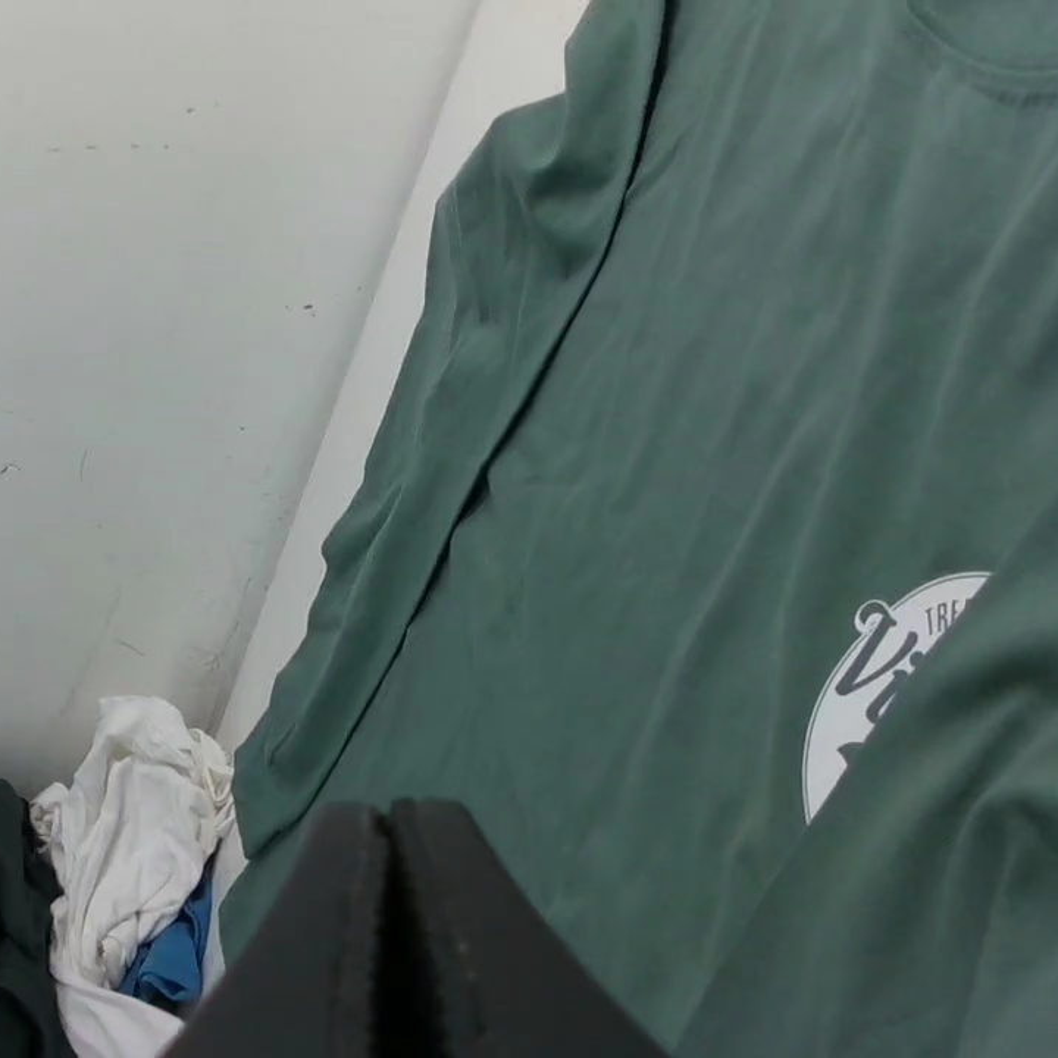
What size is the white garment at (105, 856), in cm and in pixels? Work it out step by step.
True size ≈ 15.7 cm
Endpoints: (53, 932), (193, 730)
Size in pixels = √((193 - 53)² + (932 - 730)²) = 246 px
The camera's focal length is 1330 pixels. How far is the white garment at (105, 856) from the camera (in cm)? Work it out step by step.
Distance from the camera = focal length × true size / size in pixels = 1330 × 15.7 / 246 = 84.9 cm
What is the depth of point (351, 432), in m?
0.765
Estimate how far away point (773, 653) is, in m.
0.332
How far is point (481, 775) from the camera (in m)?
0.479
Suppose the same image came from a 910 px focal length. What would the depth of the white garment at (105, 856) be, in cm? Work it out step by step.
Distance from the camera = focal length × true size / size in pixels = 910 × 15.7 / 246 = 58.1 cm
